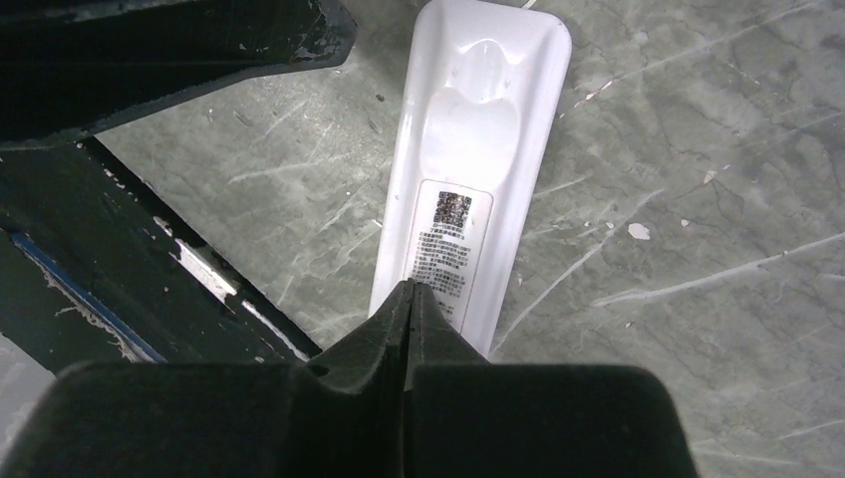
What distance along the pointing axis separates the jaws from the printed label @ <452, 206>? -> 16 millimetres.
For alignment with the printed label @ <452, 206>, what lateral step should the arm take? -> Right: 13 millimetres.
